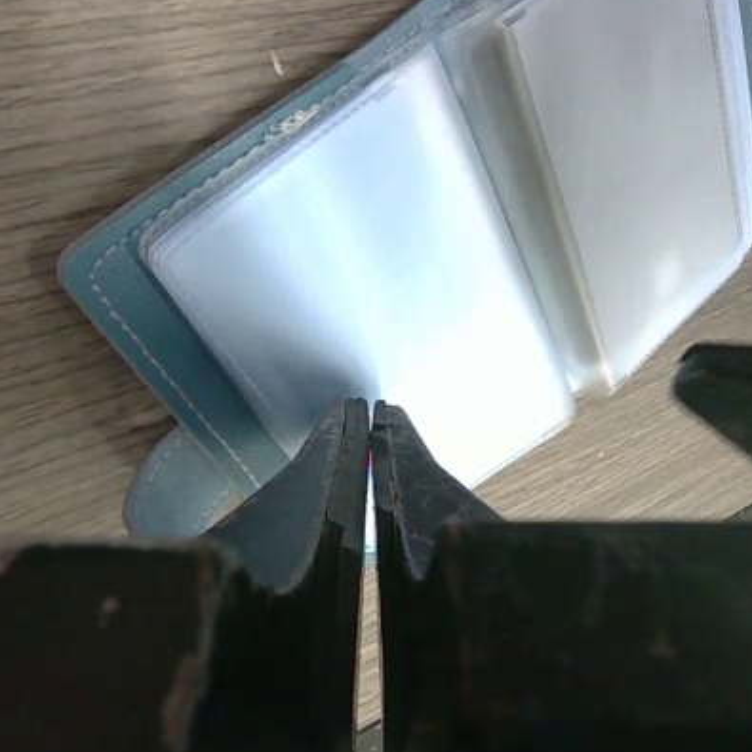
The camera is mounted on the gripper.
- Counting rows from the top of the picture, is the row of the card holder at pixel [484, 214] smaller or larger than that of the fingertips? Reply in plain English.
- The row number is smaller for the card holder at pixel [484, 214].
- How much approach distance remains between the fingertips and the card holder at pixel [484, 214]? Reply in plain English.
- Measured along the approach axis, the fingertips are short of the card holder at pixel [484, 214] by 1.2 inches.
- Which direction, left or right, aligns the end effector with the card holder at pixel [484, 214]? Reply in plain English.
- With the gripper as reference, the card holder at pixel [484, 214] sits to the right.
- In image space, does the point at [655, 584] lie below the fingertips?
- Yes.
